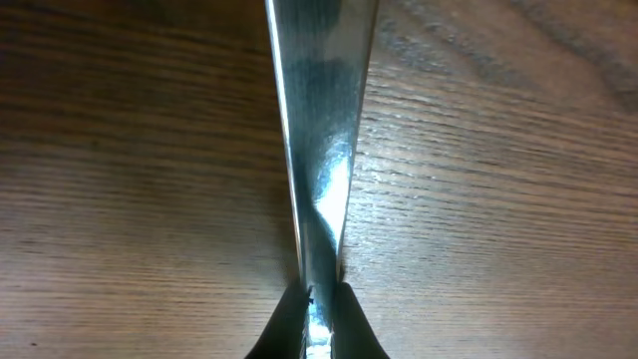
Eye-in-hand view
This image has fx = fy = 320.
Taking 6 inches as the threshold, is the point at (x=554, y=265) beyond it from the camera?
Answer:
no
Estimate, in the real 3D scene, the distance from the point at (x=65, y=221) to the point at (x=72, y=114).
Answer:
2.9 centimeters
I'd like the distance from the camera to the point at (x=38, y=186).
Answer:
6.6 centimeters
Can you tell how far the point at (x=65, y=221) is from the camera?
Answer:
7.2 centimeters
